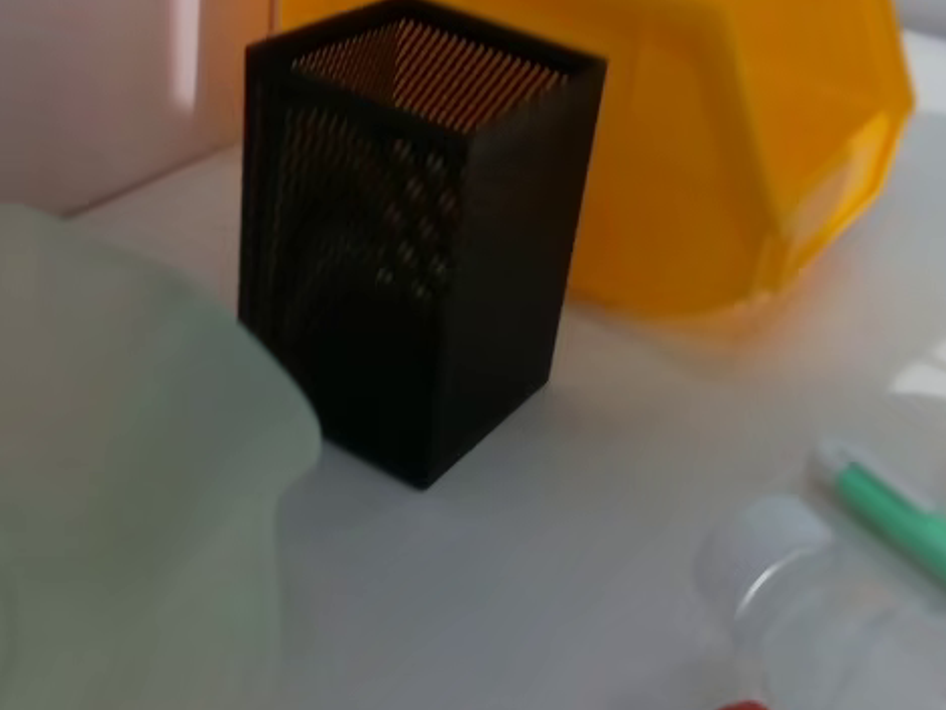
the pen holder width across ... 9.8 cm
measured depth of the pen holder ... 31.0 cm
